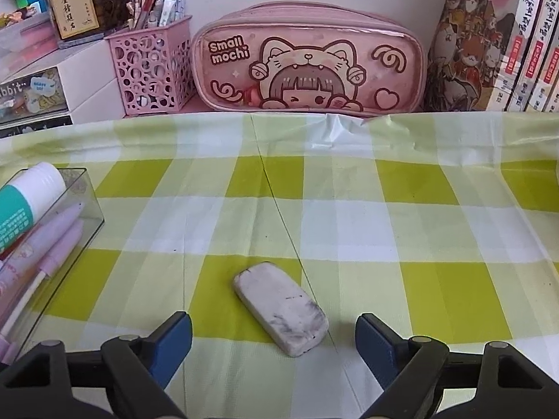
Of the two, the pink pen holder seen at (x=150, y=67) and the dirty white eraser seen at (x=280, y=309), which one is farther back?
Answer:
pink pen holder
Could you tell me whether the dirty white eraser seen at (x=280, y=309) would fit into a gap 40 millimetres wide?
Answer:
Yes
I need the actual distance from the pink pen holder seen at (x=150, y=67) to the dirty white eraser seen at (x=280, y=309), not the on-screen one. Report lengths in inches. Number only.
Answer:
12
